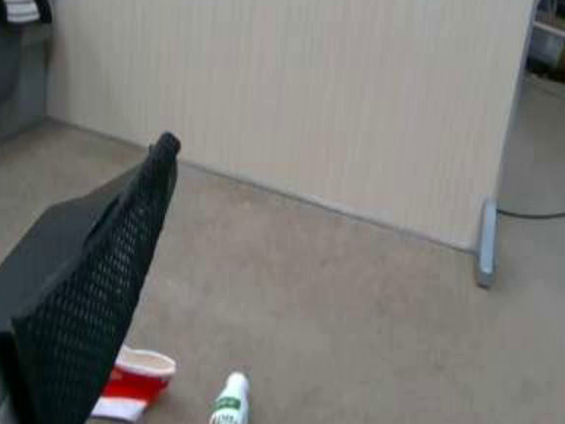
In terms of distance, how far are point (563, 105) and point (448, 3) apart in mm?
2249

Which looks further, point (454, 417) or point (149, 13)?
point (149, 13)

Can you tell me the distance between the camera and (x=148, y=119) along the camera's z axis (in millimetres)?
1327

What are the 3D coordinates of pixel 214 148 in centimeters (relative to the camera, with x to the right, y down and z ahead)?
(-17.5, -12.8, 129.5)

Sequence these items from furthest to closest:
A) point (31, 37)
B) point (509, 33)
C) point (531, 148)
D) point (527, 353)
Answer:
point (531, 148), point (31, 37), point (509, 33), point (527, 353)

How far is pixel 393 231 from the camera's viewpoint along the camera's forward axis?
3.914ft

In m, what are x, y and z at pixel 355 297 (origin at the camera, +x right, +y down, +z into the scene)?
(0.148, 0.127, 0.954)

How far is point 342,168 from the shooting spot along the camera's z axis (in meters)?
1.21

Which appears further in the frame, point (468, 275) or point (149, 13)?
point (149, 13)

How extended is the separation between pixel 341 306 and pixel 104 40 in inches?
32.75

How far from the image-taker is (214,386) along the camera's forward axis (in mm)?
737

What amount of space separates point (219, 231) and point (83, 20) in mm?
597

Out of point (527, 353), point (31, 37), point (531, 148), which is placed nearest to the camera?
point (527, 353)

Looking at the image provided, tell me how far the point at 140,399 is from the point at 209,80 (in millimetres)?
722

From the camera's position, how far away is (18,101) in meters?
1.28

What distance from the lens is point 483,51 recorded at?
3.419 ft

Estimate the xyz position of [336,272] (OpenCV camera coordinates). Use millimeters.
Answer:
(116, 95, 1015)

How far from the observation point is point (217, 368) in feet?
2.51

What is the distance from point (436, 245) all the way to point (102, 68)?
938 mm

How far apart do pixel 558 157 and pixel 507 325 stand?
1.26 m

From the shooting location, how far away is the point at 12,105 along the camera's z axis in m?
1.26

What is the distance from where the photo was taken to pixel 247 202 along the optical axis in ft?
3.93
